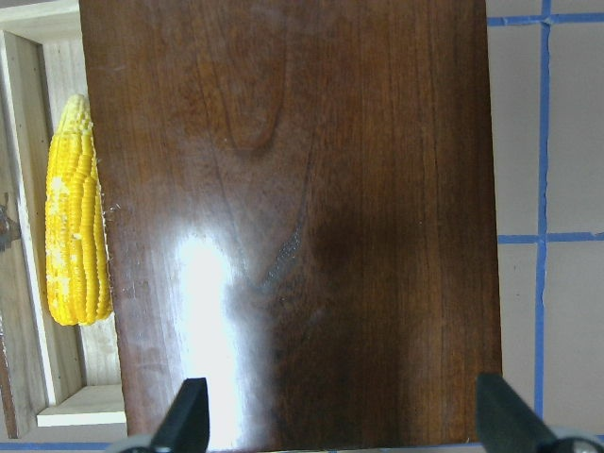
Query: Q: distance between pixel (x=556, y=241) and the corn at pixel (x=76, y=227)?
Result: 483 mm
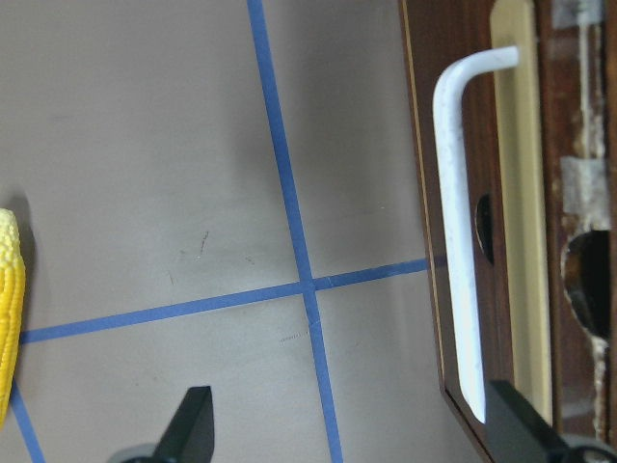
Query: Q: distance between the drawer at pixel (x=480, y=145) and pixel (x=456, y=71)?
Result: 47 mm
